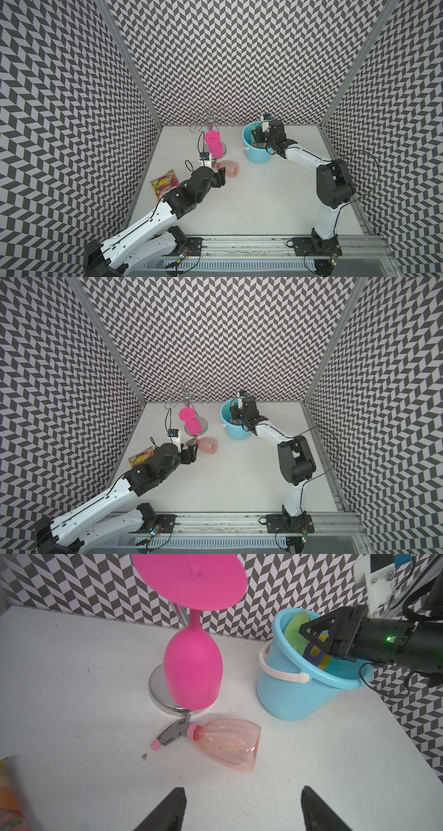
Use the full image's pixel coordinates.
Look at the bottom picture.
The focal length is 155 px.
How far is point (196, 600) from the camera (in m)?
0.101
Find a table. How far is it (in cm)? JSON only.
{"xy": [72, 662], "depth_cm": 35.3}
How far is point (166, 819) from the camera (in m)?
0.069
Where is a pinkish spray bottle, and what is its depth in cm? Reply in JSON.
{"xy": [227, 746], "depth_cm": 27.0}
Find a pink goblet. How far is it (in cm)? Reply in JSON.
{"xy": [192, 668], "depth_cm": 18.1}
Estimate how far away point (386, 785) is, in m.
0.384
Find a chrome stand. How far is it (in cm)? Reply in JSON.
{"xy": [158, 695], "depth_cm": 34.2}
